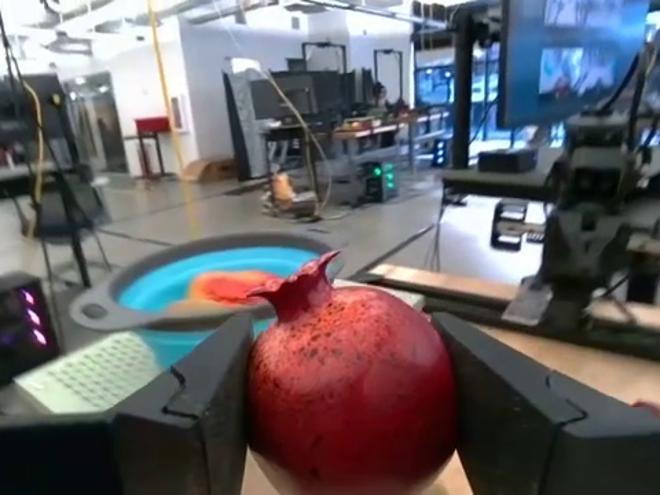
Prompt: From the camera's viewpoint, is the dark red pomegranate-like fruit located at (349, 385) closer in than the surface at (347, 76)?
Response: yes

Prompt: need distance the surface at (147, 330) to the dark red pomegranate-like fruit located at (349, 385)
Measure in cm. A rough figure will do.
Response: 25 centimeters

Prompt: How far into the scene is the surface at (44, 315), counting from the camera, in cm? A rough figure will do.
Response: Estimated at 221 centimeters.

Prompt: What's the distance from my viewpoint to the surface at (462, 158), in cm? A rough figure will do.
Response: Close to 126 centimeters.

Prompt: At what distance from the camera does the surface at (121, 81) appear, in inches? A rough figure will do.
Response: Estimated at 206 inches.

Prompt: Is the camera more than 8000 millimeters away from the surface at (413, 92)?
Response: no

